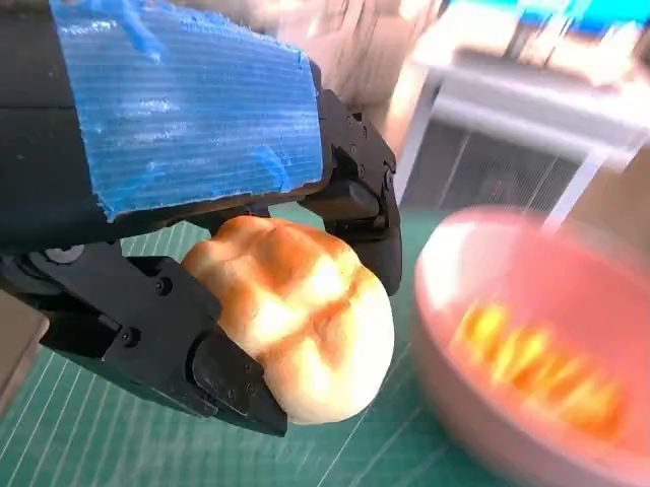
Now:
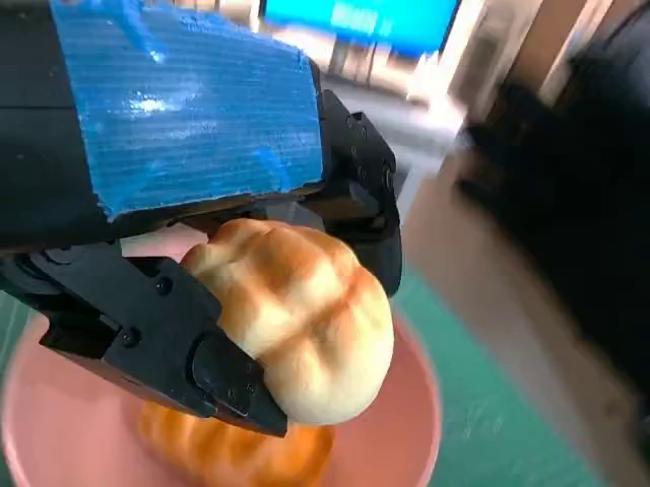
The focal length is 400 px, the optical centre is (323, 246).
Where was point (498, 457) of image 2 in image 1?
out of view
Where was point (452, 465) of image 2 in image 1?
out of view
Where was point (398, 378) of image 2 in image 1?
out of view
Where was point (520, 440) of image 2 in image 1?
out of view
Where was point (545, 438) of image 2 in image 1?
out of view
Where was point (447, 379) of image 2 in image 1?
out of view
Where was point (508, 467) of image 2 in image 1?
out of view
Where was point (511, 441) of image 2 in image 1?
out of view
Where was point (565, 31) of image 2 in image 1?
out of view
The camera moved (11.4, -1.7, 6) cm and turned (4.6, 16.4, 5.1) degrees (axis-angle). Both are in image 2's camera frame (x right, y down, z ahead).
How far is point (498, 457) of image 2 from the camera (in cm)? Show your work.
Same point in image 1: out of view, so can't triangulate
Estimated depth ~ 29.6 cm
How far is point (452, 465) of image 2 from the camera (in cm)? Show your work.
Same point in image 1: out of view, so can't triangulate
Estimated depth ~ 28.0 cm
